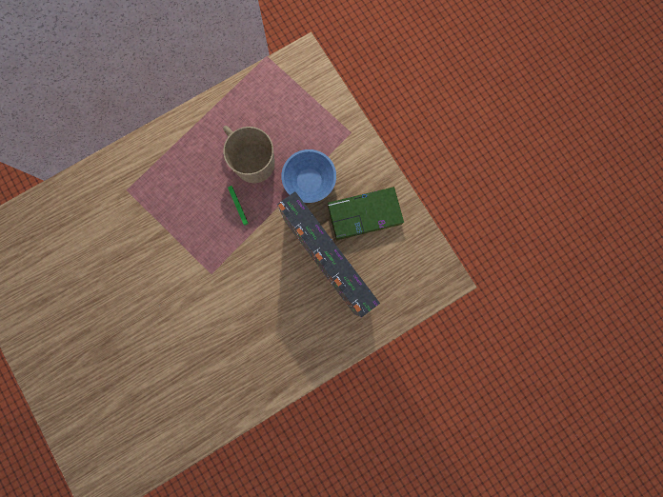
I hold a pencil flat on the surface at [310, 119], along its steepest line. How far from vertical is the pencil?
90°

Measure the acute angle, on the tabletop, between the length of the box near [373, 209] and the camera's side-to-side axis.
14°

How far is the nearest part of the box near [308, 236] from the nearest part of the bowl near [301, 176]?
1.1 cm

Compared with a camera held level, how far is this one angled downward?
83°

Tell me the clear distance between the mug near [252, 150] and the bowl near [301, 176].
2.1 cm

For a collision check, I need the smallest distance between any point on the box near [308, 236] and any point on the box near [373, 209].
2.3 cm

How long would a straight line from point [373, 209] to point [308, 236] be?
19.9 cm

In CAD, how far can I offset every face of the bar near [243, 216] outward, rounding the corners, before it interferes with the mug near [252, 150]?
2.4 cm

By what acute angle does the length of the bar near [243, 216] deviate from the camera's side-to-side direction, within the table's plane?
66°

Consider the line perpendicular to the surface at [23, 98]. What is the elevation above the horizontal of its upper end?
0°

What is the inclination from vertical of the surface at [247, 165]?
90°

